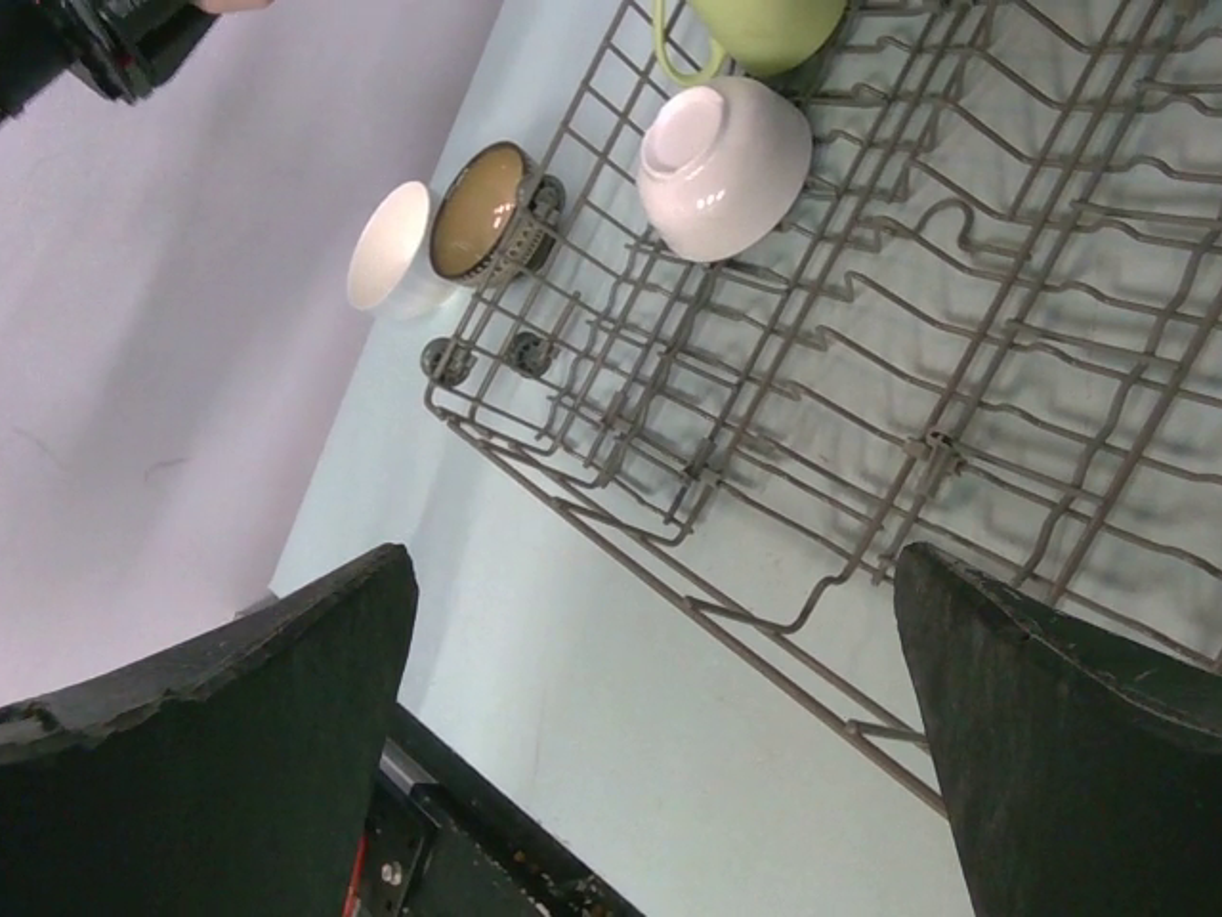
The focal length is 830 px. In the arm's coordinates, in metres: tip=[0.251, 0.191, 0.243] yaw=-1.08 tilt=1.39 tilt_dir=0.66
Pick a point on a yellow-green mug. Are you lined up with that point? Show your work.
Yellow-green mug: at (757, 37)
Where the gripper would land if it went straight down: (1067, 703)
Offset right in the image ≈ -0.077 m
Offset up in the image ≈ 0.380 m
Image right, in the arm's axes = (cos(yaw), sin(yaw)) = (cos(-1.08), sin(-1.08)) = (0.471, -0.882)
Image up, in the arm's axes = (-sin(yaw), cos(yaw)) = (0.882, 0.471)
Move = offset right × image right + offset up × image up = -0.077 × (0.471, -0.882) + 0.380 × (0.882, 0.471) = (0.299, 0.247) m
Target = tip + move = (0.251, 0.191) + (0.299, 0.247) = (0.550, 0.438) m
Length of the move = √(0.299² + 0.247²) = 0.388 m
Lined up (within 0.02 m)? 0.388 ≥ 0.02, so no
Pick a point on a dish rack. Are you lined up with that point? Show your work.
Dish rack: at (1072, 354)
Where the gripper would land if it went straight down: (1067, 703)
Offset right in the image ≈ 0.032 m
Offset up in the image ≈ 0.138 m
Image right, in the arm's axes = (cos(yaw), sin(yaw)) = (cos(-1.08), sin(-1.08)) = (0.471, -0.882)
Image up, in the arm's axes = (-sin(yaw), cos(yaw)) = (0.882, 0.471)
Move = offset right × image right + offset up × image up = 0.032 × (0.471, -0.882) + 0.138 × (0.882, 0.471) = (0.137, 0.037) m
Target = tip + move = (0.251, 0.191) + (0.137, 0.037) = (0.388, 0.228) m
Length of the move = √(0.137² + 0.037²) = 0.142 m
Lined up (within 0.02 m)? 0.142 ≥ 0.02, so no
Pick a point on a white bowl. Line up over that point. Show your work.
White bowl: at (722, 161)
Where the gripper would land if it went straight down: (1067, 703)
Offset right in the image ≈ -0.101 m
Offset up in the image ≈ 0.293 m
Image right, in the arm's axes = (cos(yaw), sin(yaw)) = (cos(-1.08), sin(-1.08)) = (0.471, -0.882)
Image up, in the arm's axes = (-sin(yaw), cos(yaw)) = (0.882, 0.471)
Move = offset right × image right + offset up × image up = -0.101 × (0.471, -0.882) + 0.293 × (0.882, 0.471) = (0.211, 0.227) m
Target = tip + move = (0.251, 0.191) + (0.211, 0.227) = (0.462, 0.418) m
Length of the move = √(0.211² + 0.227²) = 0.310 m
Lined up before moving (within 0.02 m)? 0.310 ≥ 0.02, so no
